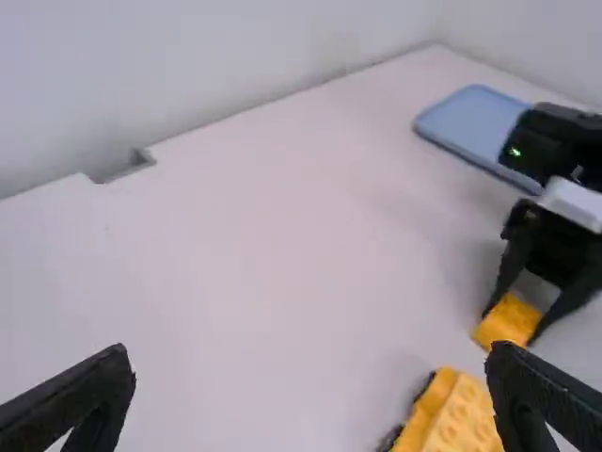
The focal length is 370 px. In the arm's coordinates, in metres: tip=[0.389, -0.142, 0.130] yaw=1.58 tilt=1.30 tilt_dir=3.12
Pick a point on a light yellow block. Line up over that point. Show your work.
Light yellow block: pixel (513, 319)
Spot straight below the gripper: below the picture
Error right in the picture ≈ 0.183 m
Error up in the picture ≈ 0.123 m
Picture right, in the arm's axes = (cos(yaw), sin(yaw)) = (cos(1.58), sin(1.58)) = (-0.009, 1.000)
Picture up, in the arm's axes = (-sin(yaw), cos(yaw)) = (-1.000, -0.009)
Move = error right × picture right + error up × picture up = 0.183 × (-0.009, 1.000) + 0.123 × (-1.000, -0.009) = (-0.125, 0.182) m
New position = tip + move = (0.389, -0.142) + (-0.125, 0.182) = (0.264, 0.040) m
Distance to move = √((-0.125)² + 0.182²) = 0.221 m
Lined up to begin with (within 0.02 m)? 0.221 ≥ 0.02, so no
